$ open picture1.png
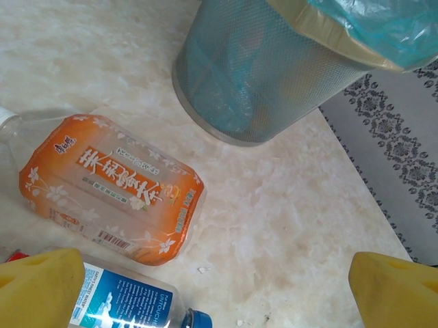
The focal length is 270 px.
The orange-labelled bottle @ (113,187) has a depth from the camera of 22.2 centimetres.
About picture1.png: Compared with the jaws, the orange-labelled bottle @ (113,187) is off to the left.
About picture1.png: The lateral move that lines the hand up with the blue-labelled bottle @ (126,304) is 6.9 centimetres left.
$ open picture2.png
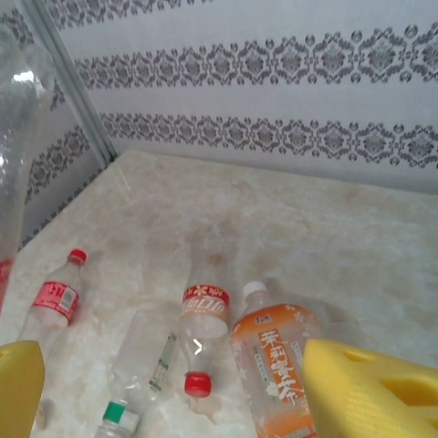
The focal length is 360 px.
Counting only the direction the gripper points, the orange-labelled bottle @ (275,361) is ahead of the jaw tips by 18.9 centimetres.
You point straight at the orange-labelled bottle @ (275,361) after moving 10.4 centimetres right and 20.3 centimetres down.
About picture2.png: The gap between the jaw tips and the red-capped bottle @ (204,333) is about 36.6 centimetres.
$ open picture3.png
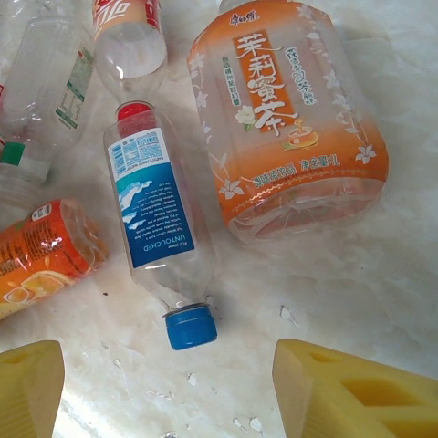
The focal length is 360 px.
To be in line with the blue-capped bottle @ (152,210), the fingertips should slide 0.8 centimetres left.
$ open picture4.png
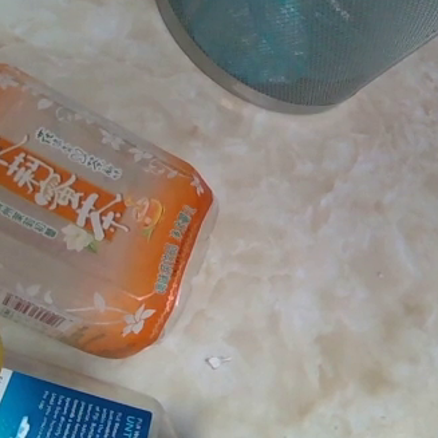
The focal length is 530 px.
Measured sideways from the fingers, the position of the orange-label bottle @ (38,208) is 9.4 centimetres left.
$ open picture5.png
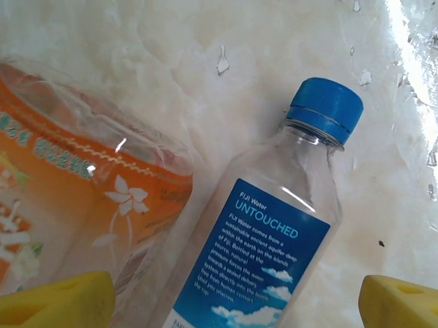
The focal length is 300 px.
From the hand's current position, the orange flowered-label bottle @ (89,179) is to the left.
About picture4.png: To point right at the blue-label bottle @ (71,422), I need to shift 7.5 centimetres left and 12.0 centimetres down.
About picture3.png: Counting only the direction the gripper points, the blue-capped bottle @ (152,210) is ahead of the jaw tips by 13.9 centimetres.
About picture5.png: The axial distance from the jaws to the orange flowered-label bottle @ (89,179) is 2.1 centimetres.
